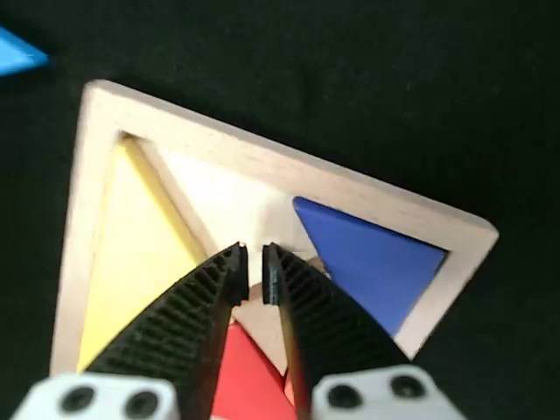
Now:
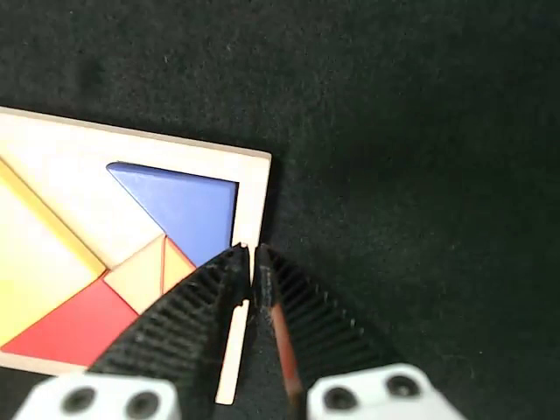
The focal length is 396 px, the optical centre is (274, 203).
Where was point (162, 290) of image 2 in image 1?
hidden
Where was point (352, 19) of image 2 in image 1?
out of view
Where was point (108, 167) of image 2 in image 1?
[294, 201]
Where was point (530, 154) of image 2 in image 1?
out of view
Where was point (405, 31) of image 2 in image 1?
out of view
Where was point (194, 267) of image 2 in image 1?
hidden
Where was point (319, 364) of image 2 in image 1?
on the gripper
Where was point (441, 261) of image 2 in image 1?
out of view
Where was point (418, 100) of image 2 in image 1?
out of view
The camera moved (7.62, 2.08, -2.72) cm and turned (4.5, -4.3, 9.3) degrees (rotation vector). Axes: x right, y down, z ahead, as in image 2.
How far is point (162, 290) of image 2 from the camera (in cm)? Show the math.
In image 1: hidden, so can't triangulate
Depth by eye ≈ 16.3 cm
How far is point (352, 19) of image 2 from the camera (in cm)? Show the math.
In image 1: out of view, so can't triangulate
Depth by eye ≈ 13.2 cm
